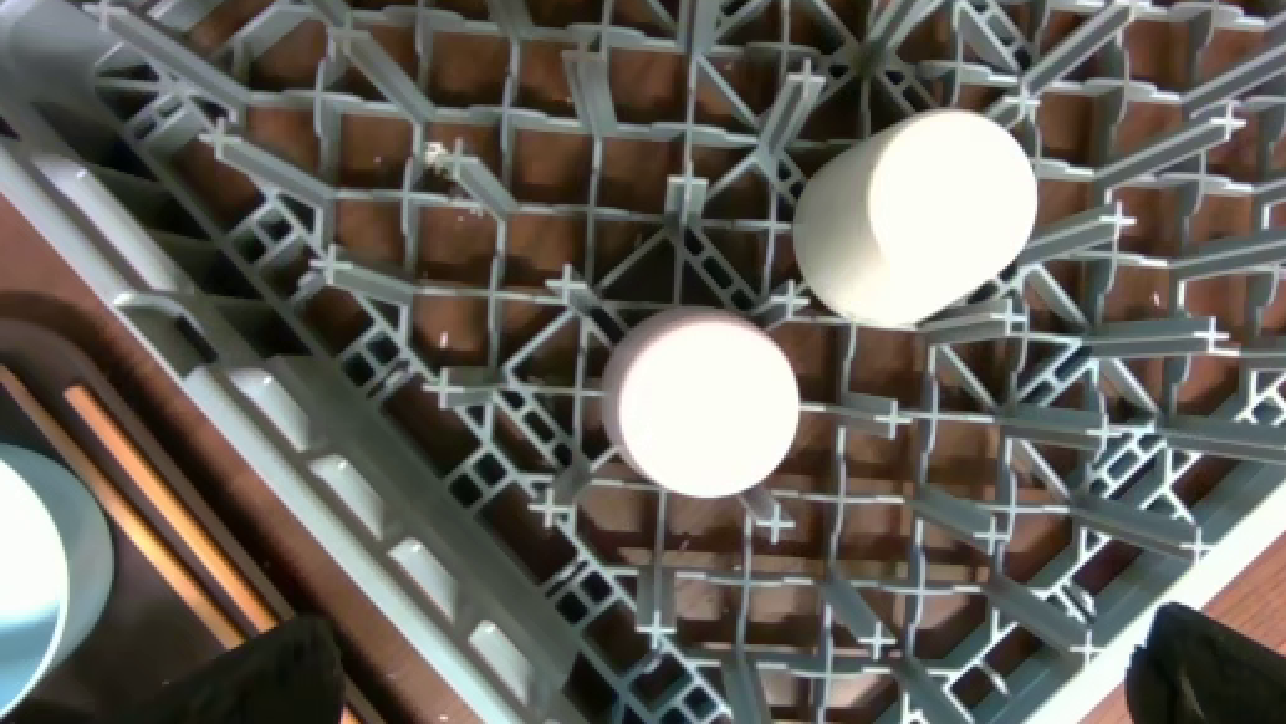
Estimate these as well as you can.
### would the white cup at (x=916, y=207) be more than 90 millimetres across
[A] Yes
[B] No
[B] No

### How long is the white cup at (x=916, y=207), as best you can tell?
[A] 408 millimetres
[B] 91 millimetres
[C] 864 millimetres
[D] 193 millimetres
[B] 91 millimetres

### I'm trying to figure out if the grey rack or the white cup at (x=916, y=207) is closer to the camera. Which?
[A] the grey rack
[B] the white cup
[B] the white cup

